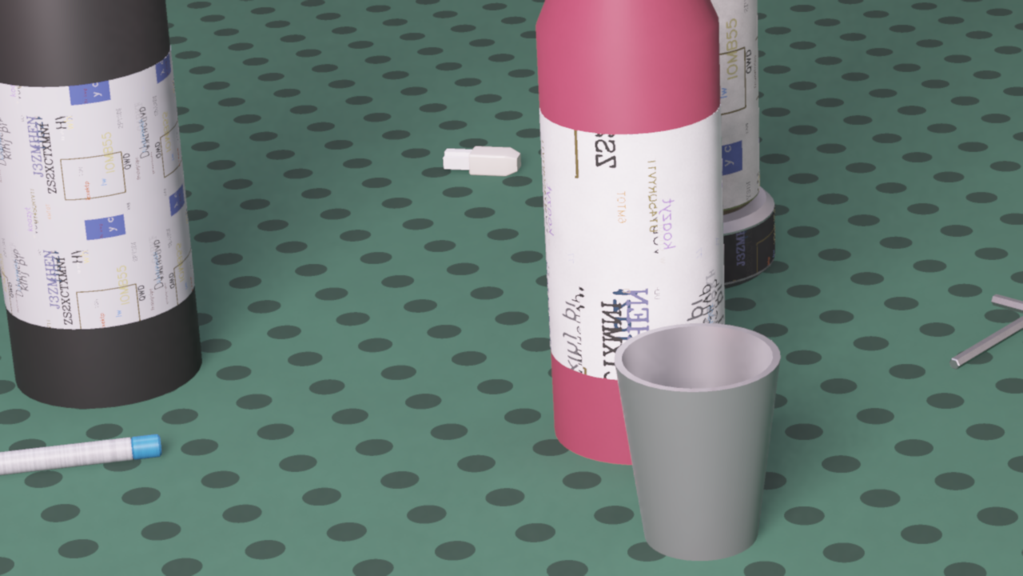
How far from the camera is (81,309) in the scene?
120.9cm

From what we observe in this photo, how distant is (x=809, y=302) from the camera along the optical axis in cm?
130.1

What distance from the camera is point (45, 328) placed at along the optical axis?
121.8 cm

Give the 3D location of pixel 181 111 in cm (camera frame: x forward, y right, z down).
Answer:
(161.2, -19.9, -10.6)

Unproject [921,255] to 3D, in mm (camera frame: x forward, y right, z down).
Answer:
(1349, 206, -16)

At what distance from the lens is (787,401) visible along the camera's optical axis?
3.938 ft

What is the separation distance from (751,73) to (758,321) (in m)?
0.121

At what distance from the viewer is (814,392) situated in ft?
3.962

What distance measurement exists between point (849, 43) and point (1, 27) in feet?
2.189

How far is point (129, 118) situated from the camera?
118.4 cm

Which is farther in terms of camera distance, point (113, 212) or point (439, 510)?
point (113, 212)

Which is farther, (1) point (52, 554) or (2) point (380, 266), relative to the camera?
(2) point (380, 266)

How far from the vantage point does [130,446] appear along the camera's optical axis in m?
1.171

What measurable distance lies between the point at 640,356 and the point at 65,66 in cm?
28.8

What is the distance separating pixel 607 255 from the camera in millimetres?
1114

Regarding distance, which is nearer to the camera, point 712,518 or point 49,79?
point 712,518

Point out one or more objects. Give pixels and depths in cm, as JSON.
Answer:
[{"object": "plug", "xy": [483, 161], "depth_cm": 148.1}]

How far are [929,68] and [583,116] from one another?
57.4 cm
